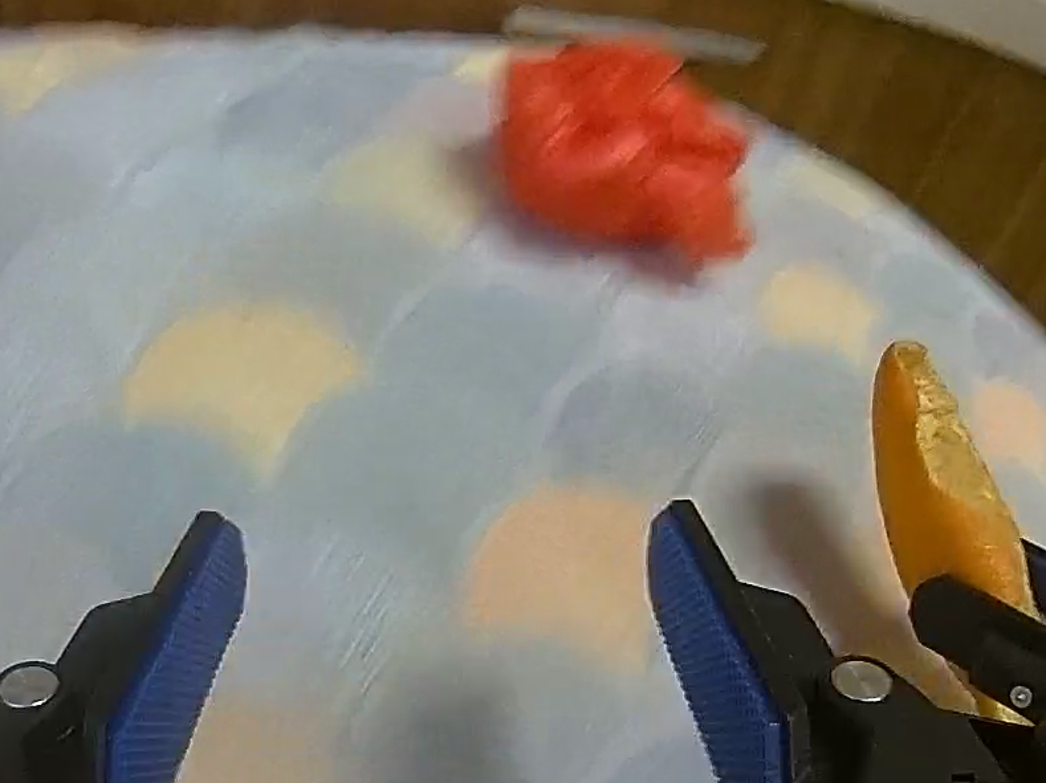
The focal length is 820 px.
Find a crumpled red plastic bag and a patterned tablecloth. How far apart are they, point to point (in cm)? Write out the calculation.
Crumpled red plastic bag: at (622, 156), depth ≈ 24.0 cm
Patterned tablecloth: at (52, 305), depth ≈ 19.5 cm
Difference in the image plane ≈ 16.2 cm
Depth difference = 24.0 − 19.5 = 4.5 cm
Total distance = √(difference in the image plane² + depth difference²) = √(16.2² + 4.5²) = 16.8 cm
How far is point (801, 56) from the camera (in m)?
0.410
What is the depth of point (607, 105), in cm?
24.3
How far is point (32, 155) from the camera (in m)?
0.228
